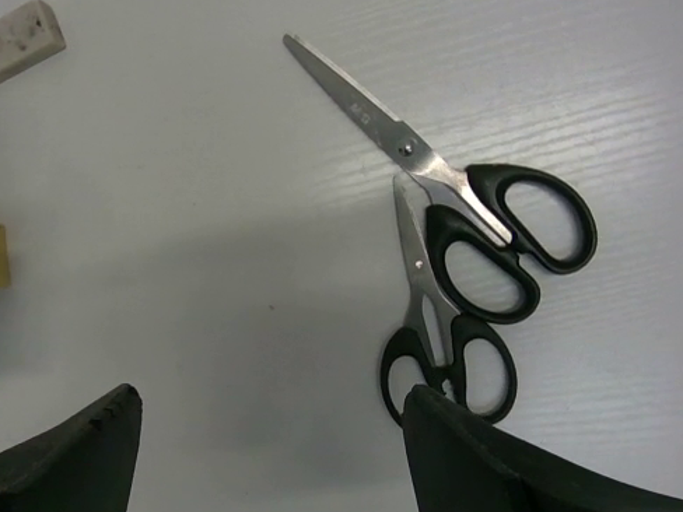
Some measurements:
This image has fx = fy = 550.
Input: how far r the fingers from the black-handled scissors at (477, 218)
No need to be exact.
Output: 132 mm
Input: Sideways adjustment for the tan eraser at (21, 39)? No need to be exact.
Output: 114 mm to the left
Input: how far away is the tan eraser at (21, 39) from the camera in this shot
No need to be exact.
Output: 250 mm
